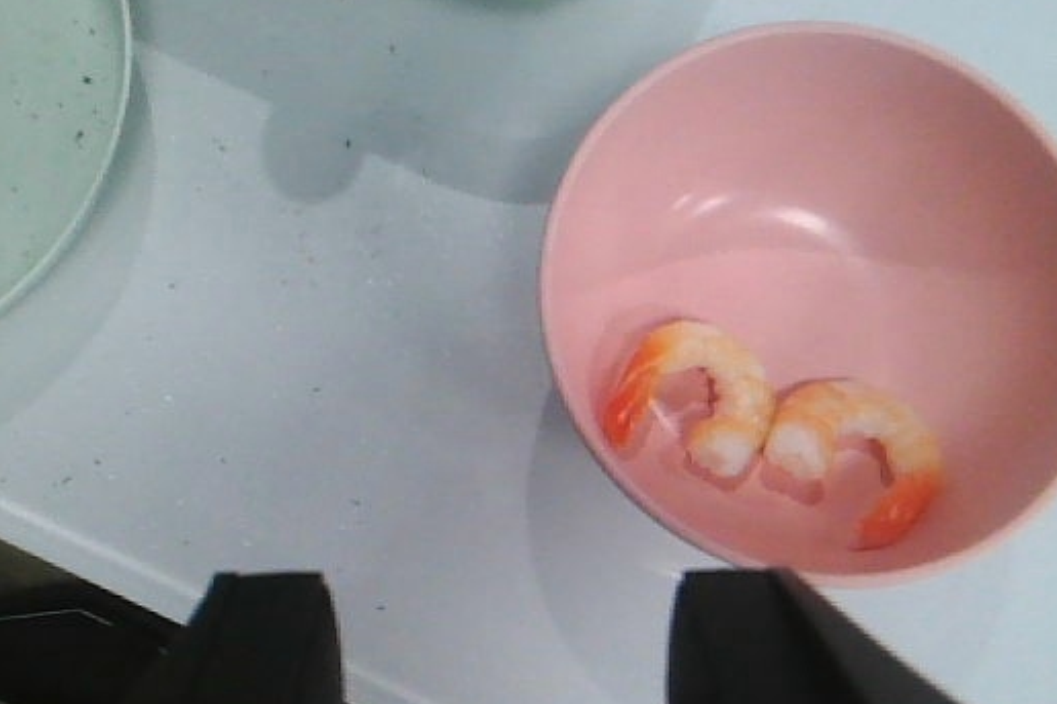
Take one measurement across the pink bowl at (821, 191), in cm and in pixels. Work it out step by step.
Physical size ≈ 13.2 cm
Edge pixels: (777, 27), (874, 573)
Size in the image = √((874 - 777)² + (573 - 27)²) = 555 px
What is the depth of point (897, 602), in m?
0.276
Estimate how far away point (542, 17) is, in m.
0.311
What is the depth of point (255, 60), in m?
0.304
